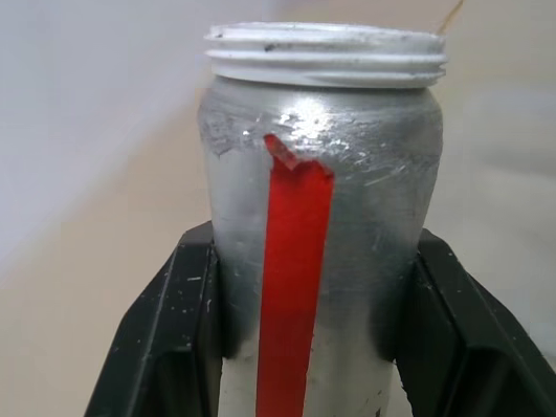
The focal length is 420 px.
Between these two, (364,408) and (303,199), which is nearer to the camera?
(303,199)

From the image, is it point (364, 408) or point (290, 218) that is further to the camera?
point (364, 408)

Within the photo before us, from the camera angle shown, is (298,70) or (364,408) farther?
(364,408)

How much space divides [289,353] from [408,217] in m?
0.030

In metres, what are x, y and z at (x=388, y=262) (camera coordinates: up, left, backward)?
(-0.009, -0.018, -0.068)

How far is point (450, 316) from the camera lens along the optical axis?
6.4 cm

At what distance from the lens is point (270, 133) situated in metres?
0.061

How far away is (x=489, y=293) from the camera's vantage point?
0.069 meters

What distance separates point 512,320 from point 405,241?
2.0cm

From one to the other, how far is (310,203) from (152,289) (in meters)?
0.031

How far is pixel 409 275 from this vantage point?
0.246 feet

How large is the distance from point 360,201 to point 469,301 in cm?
2.4

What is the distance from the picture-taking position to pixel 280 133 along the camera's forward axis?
0.199 feet

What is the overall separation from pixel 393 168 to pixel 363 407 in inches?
1.99

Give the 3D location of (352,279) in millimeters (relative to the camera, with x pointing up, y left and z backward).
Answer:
(-11, -12, -67)

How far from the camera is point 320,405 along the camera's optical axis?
0.079 meters

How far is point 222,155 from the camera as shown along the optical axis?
0.218 ft

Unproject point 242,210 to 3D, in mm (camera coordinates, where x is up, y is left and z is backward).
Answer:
(0, 6, -67)

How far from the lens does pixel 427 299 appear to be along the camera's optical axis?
6.9 centimetres

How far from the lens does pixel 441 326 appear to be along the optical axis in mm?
65
